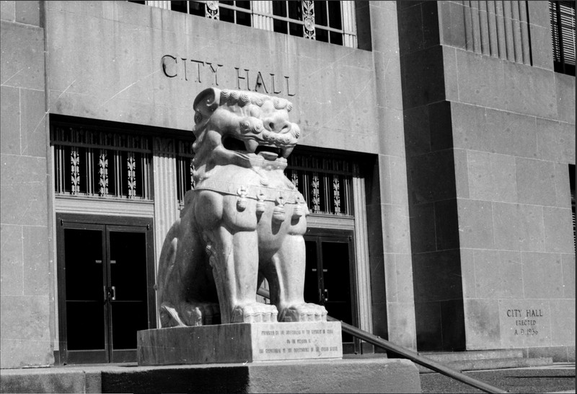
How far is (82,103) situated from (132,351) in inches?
148

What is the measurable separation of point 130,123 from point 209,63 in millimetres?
1737

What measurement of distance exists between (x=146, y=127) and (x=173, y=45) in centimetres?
137

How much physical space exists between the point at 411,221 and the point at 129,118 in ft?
19.3

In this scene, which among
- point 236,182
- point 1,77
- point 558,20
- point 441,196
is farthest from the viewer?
point 558,20

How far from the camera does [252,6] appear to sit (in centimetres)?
1594

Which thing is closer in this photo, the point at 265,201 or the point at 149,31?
the point at 265,201

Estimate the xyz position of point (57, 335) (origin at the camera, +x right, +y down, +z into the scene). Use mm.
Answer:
(-3311, 1978, 13305)

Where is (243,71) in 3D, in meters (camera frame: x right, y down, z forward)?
(-0.73, -2.04, 15.13)

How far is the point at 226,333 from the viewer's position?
7.75 metres

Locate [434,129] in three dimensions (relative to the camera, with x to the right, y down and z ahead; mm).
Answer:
(2638, -1218, 16781)

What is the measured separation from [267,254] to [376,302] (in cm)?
866

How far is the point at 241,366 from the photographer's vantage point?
7.14 m

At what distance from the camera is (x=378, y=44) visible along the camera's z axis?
17.1m

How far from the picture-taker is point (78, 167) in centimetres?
1381

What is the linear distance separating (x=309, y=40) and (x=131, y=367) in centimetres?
883

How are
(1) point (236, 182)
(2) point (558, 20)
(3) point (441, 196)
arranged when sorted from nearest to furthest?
(1) point (236, 182) → (3) point (441, 196) → (2) point (558, 20)

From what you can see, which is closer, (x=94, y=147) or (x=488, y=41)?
(x=94, y=147)

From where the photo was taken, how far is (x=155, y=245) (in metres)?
14.4

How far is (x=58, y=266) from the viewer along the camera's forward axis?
44.4 ft

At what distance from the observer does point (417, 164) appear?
16984 mm

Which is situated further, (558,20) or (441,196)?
(558,20)

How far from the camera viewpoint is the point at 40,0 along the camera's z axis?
13.1 meters
